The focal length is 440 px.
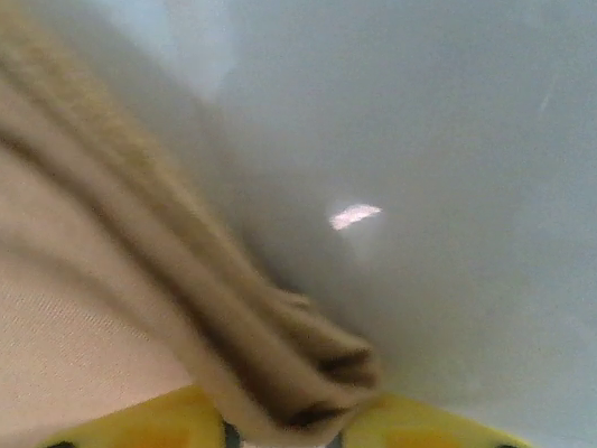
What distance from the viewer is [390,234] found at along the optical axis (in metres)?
0.063

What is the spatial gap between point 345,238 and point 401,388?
37 mm

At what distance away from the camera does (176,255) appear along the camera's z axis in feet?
0.232

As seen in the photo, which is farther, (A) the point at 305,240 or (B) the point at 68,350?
(B) the point at 68,350

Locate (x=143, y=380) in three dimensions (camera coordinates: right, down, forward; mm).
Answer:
(-33, 33, 91)

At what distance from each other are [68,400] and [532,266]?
0.324ft

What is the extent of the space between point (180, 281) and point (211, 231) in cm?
1.1

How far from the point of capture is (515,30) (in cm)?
4.4

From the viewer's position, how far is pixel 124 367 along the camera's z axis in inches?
3.53

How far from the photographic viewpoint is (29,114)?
0.064m

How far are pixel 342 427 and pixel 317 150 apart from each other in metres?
0.044

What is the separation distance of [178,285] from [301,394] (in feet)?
0.094

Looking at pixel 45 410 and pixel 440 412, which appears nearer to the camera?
pixel 440 412

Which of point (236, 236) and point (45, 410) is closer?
point (236, 236)

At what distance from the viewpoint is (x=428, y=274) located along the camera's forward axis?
0.215 ft

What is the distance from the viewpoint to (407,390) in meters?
0.084

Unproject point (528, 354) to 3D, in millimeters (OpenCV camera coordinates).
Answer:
(37, 21, 72)

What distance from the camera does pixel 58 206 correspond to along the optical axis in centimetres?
7.0

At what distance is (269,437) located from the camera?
74 mm

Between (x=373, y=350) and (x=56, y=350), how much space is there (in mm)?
65

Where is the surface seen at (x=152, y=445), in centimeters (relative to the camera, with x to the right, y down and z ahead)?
(-2.4, 3.6, 6.8)
